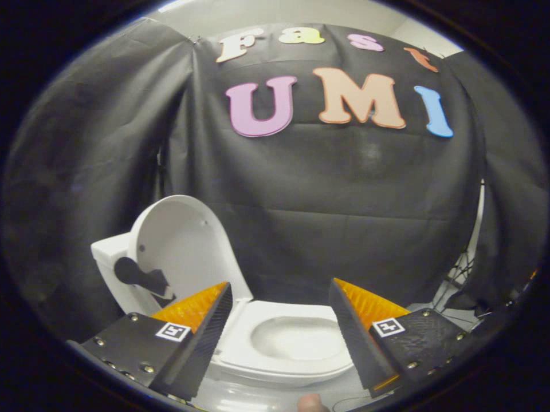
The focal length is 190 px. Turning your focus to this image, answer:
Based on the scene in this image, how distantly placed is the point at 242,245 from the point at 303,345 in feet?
1.73

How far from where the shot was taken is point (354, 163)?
63.8 cm

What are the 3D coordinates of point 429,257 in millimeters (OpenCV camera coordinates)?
(668, 250, 580)

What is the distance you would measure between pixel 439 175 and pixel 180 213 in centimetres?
92.2

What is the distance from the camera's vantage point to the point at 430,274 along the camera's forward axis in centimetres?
58.5

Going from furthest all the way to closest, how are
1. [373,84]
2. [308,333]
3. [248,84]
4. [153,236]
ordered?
[248,84] → [373,84] → [308,333] → [153,236]

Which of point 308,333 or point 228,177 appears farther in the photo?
point 228,177

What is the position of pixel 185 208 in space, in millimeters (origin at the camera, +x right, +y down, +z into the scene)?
(-216, 5, 420)

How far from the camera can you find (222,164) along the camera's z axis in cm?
76.9

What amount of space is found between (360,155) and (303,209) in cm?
32.3

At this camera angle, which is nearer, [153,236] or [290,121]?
[153,236]

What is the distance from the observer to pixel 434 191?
557mm

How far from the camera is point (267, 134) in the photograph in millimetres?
709

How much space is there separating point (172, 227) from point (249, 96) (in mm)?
700

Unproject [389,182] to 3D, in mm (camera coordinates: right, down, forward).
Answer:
(430, -107, 609)

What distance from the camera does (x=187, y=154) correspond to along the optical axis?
0.75m

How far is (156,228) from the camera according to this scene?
12.75 inches

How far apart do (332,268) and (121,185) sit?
2.990 ft

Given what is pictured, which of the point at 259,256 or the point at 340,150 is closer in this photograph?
the point at 340,150

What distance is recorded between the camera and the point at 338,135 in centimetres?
63.6

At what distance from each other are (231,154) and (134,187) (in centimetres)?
43.3

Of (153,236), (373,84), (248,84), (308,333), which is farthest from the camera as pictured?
(248,84)

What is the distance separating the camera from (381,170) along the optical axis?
24.16 inches
